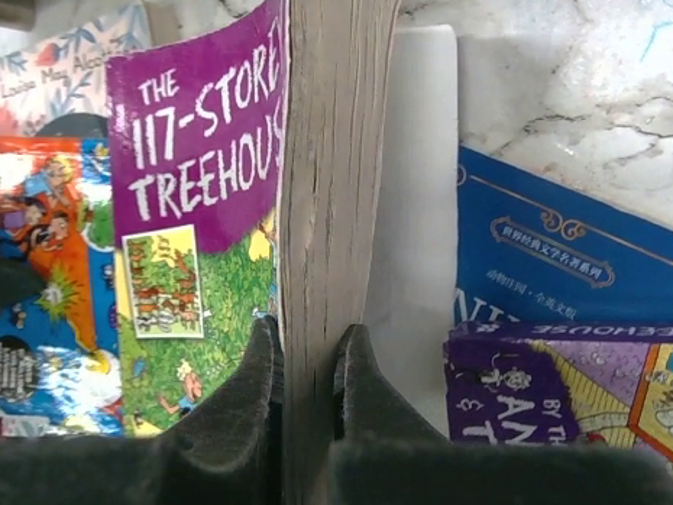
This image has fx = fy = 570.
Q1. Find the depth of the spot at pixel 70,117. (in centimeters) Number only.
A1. 28

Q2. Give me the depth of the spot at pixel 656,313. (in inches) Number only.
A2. 6

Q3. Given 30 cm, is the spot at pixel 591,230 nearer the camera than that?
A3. yes

